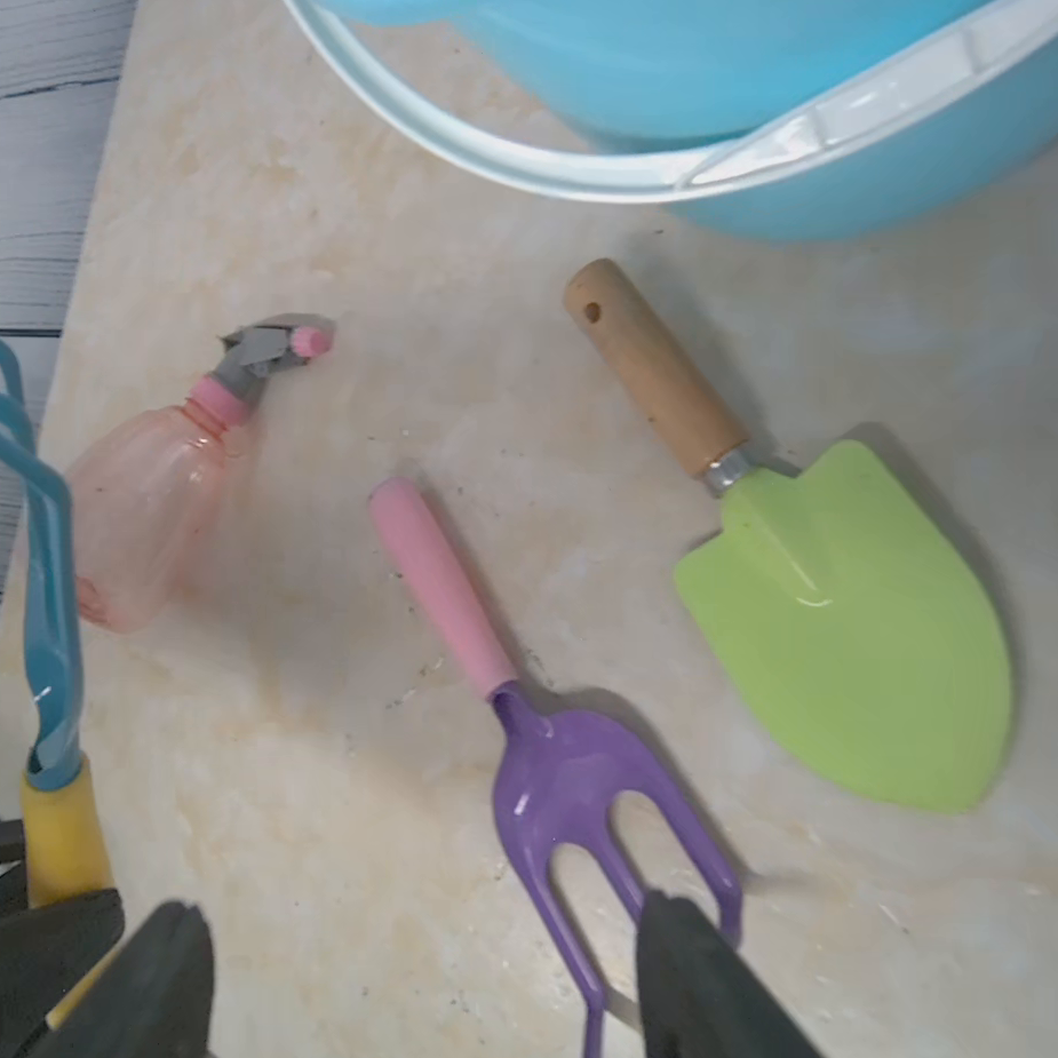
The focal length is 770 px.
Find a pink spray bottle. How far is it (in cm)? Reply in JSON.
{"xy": [146, 484], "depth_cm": 40.5}
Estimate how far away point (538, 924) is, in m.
0.28
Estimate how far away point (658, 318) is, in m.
0.26
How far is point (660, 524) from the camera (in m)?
0.28
